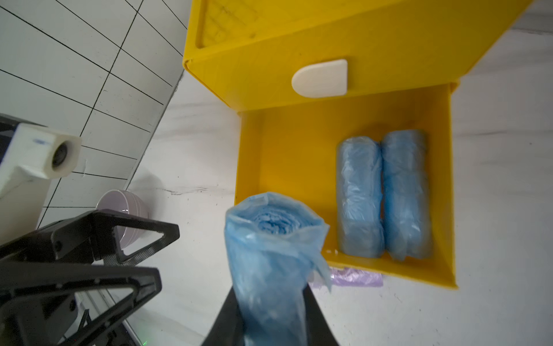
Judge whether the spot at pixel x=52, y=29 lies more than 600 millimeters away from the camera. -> No
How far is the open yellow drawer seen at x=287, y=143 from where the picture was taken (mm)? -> 257 millimeters or so.
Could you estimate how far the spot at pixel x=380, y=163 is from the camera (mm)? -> 190 millimeters.
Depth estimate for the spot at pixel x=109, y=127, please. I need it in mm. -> Estimated at 463 millimeters.
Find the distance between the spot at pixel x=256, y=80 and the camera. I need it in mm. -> 154 millimeters or so.
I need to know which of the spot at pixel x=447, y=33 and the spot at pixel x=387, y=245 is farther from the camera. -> That's the spot at pixel x=387, y=245.
